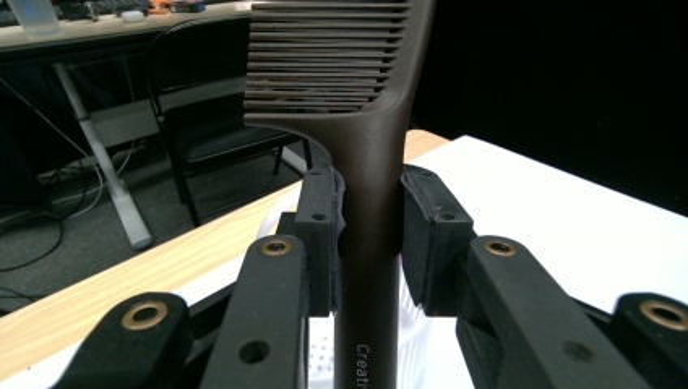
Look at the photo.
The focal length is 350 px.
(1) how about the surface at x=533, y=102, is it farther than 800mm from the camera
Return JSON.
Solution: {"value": true}
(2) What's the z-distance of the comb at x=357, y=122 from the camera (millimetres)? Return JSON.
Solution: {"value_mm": 95}
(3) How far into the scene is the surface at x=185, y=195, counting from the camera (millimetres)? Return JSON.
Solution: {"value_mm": 1155}
